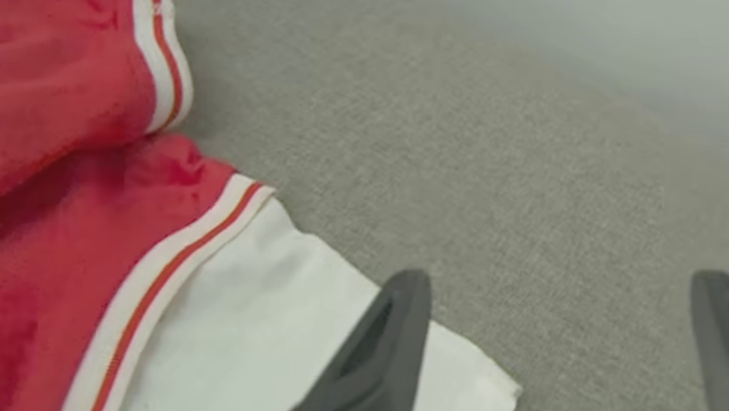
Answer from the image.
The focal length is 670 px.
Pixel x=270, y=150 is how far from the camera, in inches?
11.4 in or so.
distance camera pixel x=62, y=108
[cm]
Somewhere near 25.4 cm.
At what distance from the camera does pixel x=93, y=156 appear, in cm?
I'd say 26.4 cm.
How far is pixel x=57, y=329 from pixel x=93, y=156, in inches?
Roughly 2.6 in.
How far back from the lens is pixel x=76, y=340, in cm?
Roughly 22.3 cm from the viewpoint.
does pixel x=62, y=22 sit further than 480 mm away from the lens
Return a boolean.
false
